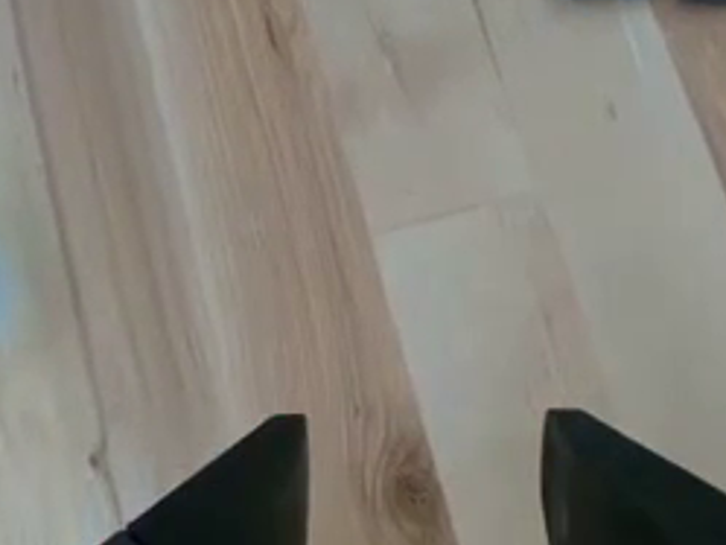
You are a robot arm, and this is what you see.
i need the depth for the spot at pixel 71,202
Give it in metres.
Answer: 0.245 m
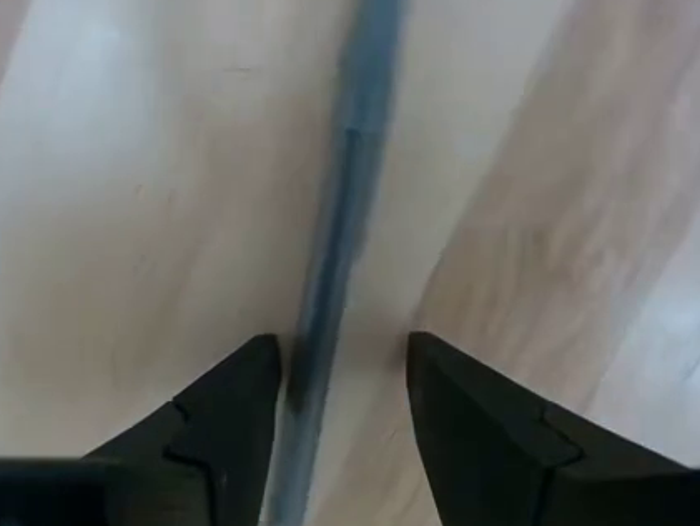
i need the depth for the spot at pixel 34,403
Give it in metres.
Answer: 0.095 m
